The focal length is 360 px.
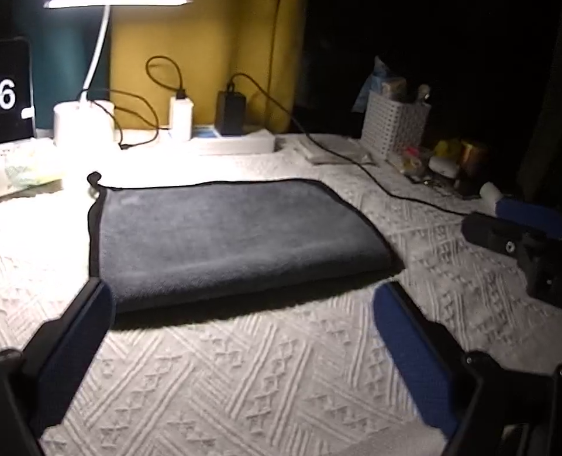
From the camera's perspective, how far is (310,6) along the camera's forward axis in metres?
0.546

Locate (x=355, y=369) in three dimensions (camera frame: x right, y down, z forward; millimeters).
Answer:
(60, 112, 263)

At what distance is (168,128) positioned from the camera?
0.558 meters

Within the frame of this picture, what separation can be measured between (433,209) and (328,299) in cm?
28.1

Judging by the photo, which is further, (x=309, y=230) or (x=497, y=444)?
(x=309, y=230)

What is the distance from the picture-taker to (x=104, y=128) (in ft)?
1.501

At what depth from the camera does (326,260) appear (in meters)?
0.336

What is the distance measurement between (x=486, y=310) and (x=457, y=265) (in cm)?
7.7

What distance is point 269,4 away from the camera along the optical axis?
19.16 inches

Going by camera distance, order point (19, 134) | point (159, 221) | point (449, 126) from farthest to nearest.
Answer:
point (449, 126) → point (19, 134) → point (159, 221)

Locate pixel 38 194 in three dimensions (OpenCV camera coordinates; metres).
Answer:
(-0.286, -0.033, 0.354)

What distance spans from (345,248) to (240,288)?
117 mm

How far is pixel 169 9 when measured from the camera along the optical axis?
44.8cm

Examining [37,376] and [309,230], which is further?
[309,230]

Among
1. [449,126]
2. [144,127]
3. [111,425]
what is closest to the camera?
[111,425]

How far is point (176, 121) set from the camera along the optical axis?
0.495 m

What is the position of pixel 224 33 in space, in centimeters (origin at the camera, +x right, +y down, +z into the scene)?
(-8.3, -30.5, 49.8)

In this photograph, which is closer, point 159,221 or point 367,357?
point 367,357

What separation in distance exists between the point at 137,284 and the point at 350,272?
20.1 centimetres

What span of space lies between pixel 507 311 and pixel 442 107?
2.028 feet

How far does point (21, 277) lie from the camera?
0.252 metres

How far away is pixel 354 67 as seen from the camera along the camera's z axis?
0.650 meters

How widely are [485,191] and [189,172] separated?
1.636ft
